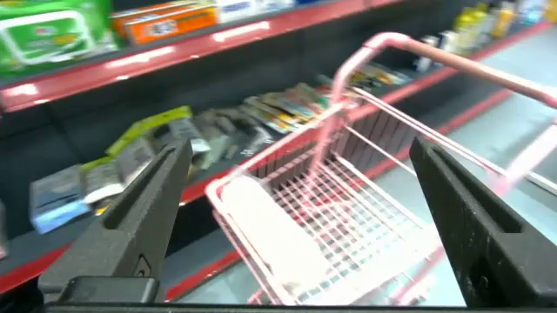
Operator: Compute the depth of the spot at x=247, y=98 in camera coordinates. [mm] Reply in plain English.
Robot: From the lens, the spot at x=247, y=98 is about 1133 mm away.
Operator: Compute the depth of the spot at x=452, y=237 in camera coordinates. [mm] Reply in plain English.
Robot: From the lens, the spot at x=452, y=237 is about 97 mm away.
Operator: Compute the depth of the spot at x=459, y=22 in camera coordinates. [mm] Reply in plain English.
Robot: From the lens, the spot at x=459, y=22 is about 1256 mm away.
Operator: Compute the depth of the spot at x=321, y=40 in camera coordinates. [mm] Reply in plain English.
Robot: From the lens, the spot at x=321, y=40 is about 1198 mm away.
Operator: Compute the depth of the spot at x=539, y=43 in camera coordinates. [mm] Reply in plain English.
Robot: From the lens, the spot at x=539, y=43 is about 2599 mm away.
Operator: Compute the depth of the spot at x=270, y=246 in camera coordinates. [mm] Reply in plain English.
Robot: From the lens, the spot at x=270, y=246 is about 477 mm away.
